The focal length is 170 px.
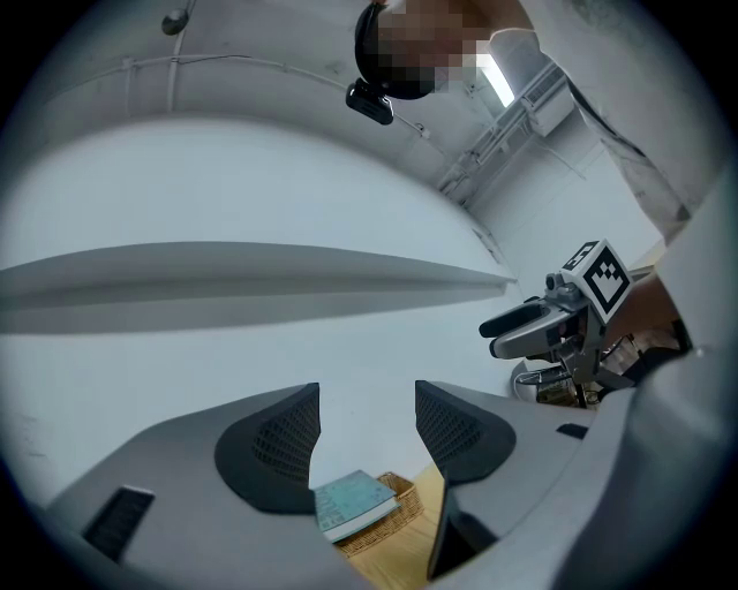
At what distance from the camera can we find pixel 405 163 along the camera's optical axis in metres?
1.746

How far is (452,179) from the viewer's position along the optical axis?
81.66 inches

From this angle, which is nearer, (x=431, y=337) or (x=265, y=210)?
(x=265, y=210)

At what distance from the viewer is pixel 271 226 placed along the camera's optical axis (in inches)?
16.48

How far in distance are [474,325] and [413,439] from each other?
0.819 metres

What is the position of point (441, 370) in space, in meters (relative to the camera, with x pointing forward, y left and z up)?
(0.688, -0.304, -0.310)

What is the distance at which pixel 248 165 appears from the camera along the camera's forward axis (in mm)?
506

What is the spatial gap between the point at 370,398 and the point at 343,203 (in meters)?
0.729

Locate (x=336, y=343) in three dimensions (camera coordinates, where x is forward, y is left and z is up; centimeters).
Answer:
(52.3, 10.5, -14.1)

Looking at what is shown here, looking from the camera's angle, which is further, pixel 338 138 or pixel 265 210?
pixel 338 138

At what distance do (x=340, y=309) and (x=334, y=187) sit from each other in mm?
565

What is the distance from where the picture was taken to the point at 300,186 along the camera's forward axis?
1.927 feet

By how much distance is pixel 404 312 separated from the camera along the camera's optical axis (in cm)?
74.6

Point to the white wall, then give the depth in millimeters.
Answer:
(230, 345), 368 millimeters

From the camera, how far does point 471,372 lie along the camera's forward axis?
30.89 inches

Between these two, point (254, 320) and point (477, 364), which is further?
point (477, 364)

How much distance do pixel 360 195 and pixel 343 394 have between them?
0.857 m

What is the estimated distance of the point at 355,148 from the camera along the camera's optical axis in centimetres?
138.9
